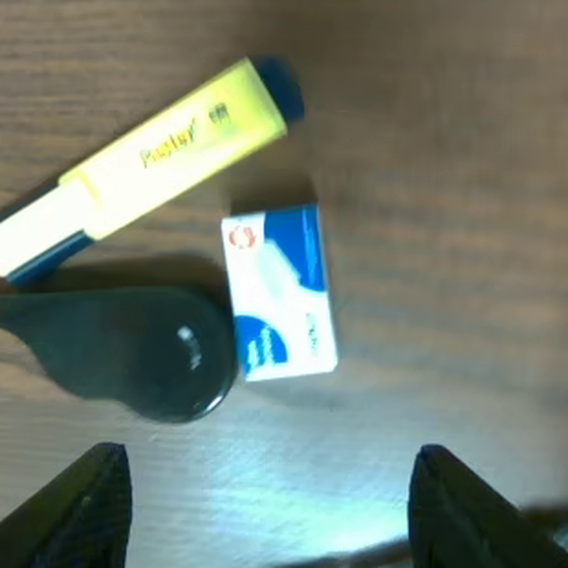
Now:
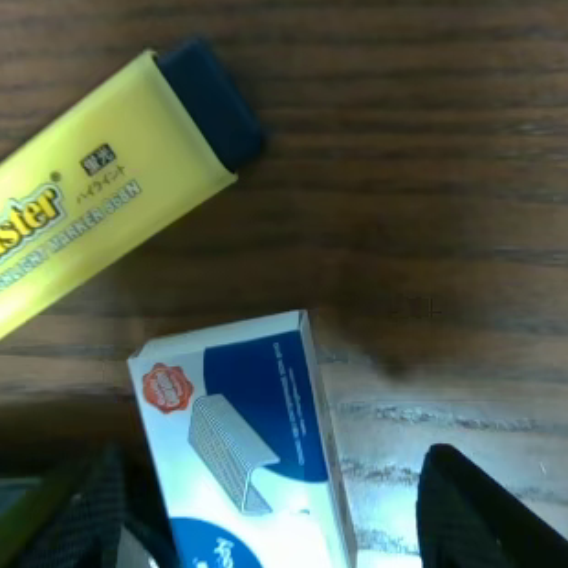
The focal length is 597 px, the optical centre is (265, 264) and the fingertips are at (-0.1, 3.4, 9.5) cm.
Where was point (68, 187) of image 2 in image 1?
[200, 126]
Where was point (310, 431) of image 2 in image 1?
[318, 263]
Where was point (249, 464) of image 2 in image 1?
[285, 278]
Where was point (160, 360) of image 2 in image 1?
[239, 223]
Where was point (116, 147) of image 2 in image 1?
[228, 107]
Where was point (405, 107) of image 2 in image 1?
[378, 101]
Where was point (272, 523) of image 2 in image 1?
[294, 314]
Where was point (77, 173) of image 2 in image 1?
[206, 119]
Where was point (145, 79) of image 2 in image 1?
[246, 71]
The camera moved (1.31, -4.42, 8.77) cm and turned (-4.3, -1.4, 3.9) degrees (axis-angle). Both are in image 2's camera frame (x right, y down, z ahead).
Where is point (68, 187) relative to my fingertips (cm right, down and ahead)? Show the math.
Same point in image 1: (200, 126)
Lens distortion: small
With the camera's turn undone = (200, 126) rotated by (4.3, 1.4, -3.9) degrees = (203, 83)
Shift in x = 203 − 68 = 135 px
Pixels from centre = 203 − 265 = -62 px
Depth = (focal length × move right − pixels from centre × move ahead) / shift = (597 × 1.31 − (-62) × 8.77) / 135 = (782.07 − (-543.74)) / 135 = 1325.81 / 135 = 9.8 cm
Right of the camera = (x − centre x) × depth / focal length = (68 − 265) × 9.8 / 597 = -3.2 cm
Down from the camera = (y − centre y) × depth / focal length = (187 − 264) × 9.8 / 597 = -1.3 cm
Offset = (right, down, depth) − fingertips = (-3.2, -1.3, 9.8) − (-0.1, 3.4, 9.5) = (-3.1, -4.7, 0.3) cm
Between the fingers? no
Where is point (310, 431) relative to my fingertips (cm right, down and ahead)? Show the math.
Same point in image 1: (318, 263)
Lens distortion: small
With the camera's turn undone = (318, 263) rotated by (4.3, 1.4, -3.9) degrees = (331, 214)
Shift in y = 214 − 431 = -217 px
Pixels from centre = 214 − 264 = -50 px
Depth = (focal length × move down − pixels from centre × move ahead) / shift = (597 × (-4.42) − (-50) × 8.77) / (-217) = (-2638.74 − (-438.5)) / (-217) = -2200.24 / (-217) = 10.1 cm
Right of the camera = (x − centre x) × depth / focal length = (310 − 265) × 10.1 / 597 = 0.8 cm
Down from the camera = (y − centre y) × depth / focal length = (431 − 264) × 10.1 / 597 = 2.8 cm
Offset = (right, down, depth) − fingertips = (0.8, 2.8, 10.1) − (-0.1, 3.4, 9.5) = (0.9, -0.6, 0.6) cm
Between the fingers? maybe
